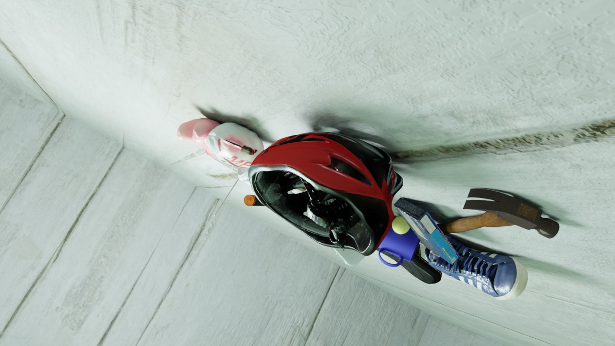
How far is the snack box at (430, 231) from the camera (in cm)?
86.4
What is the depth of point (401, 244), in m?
0.99
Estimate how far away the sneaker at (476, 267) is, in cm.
90.5
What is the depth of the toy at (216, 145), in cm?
96.3
